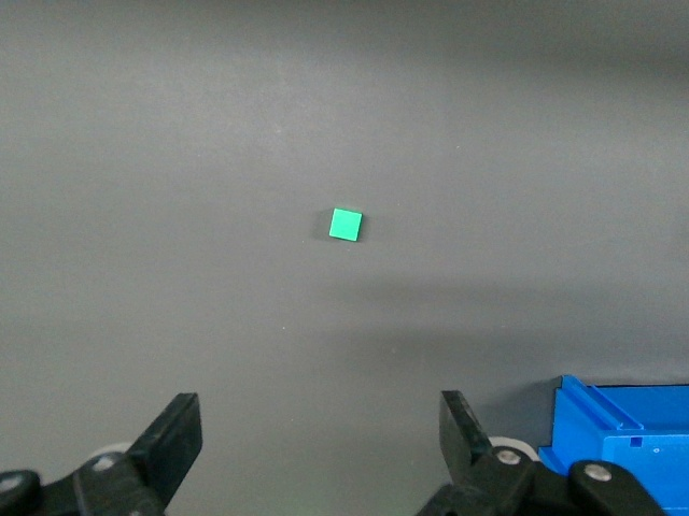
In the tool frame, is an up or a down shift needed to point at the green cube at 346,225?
Up
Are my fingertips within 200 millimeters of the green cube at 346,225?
No
